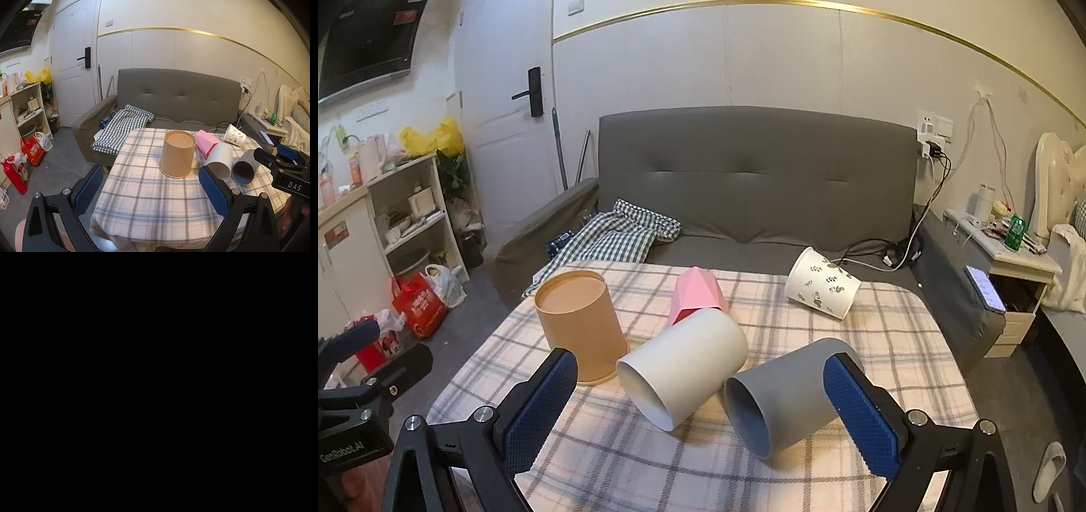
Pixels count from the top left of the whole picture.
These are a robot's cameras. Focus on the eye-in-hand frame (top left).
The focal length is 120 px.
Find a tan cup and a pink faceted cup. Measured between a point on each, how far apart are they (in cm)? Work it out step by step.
Tan cup: pixel (177, 154), depth ≈ 24.2 cm
Pink faceted cup: pixel (206, 142), depth ≈ 31.6 cm
Difference in the image plane ≈ 10.6 cm
Depth difference = 31.6 - 24.2 = 7.4 cm
Distance = sqrt(difference in the image plane^2 + depth difference^2) = sqrt(10.6^2 + 7.4^2) = 12.9 cm
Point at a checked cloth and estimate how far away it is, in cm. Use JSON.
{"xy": [120, 128], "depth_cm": 79.9}
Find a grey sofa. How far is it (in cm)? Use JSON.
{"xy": [174, 100], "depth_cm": 97.2}
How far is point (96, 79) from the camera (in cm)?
111.8
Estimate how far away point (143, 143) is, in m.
0.39
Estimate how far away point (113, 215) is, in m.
0.18
